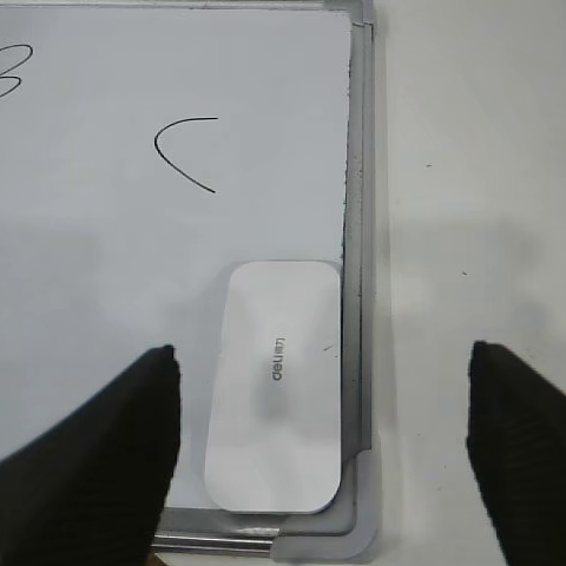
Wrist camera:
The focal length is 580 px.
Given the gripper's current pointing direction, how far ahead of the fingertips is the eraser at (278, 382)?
0.125 metres more.

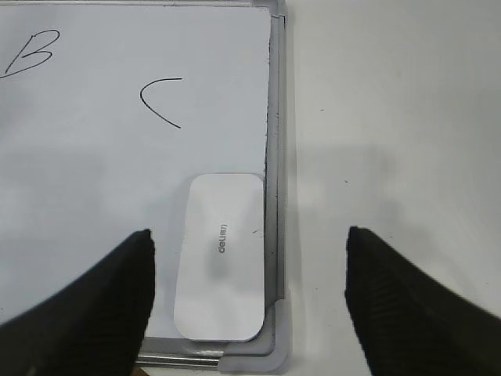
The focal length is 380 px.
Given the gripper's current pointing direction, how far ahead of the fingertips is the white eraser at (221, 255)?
0.125 metres more.

